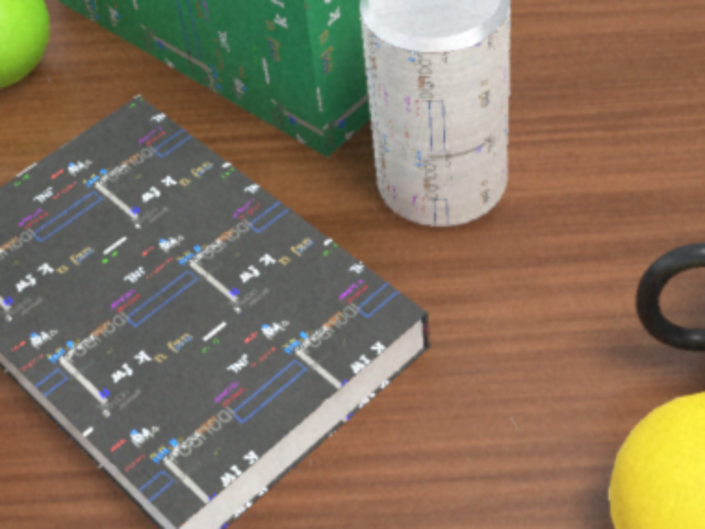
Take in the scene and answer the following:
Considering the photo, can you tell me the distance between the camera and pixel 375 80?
552 mm

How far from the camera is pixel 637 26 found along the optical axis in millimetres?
691

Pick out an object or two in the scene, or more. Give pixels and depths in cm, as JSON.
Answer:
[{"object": "can", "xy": [438, 86], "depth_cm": 53.2}]

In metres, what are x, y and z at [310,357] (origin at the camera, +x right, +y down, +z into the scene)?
(-0.018, 0.040, 0.535)

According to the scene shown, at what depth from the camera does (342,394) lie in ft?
1.750

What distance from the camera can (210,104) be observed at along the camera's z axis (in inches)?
26.77

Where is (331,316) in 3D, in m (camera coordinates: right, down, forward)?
(-0.009, 0.023, 0.548)

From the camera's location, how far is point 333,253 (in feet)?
1.872

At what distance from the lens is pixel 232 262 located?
57.2cm

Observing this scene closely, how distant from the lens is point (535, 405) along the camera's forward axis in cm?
54.3

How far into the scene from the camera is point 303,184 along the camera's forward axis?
0.637m

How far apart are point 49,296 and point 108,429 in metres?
0.081
